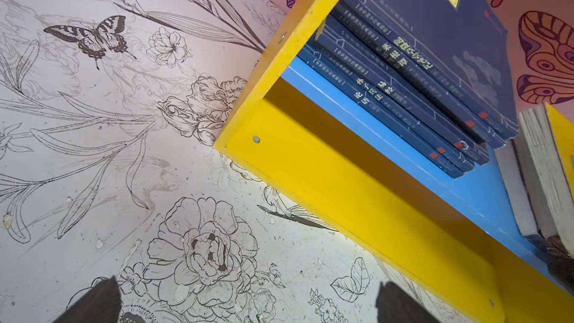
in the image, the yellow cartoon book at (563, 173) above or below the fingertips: above
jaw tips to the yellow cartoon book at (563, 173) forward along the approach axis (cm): 15.1
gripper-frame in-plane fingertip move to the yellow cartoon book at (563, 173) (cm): right: 30.0 and down: 5.2
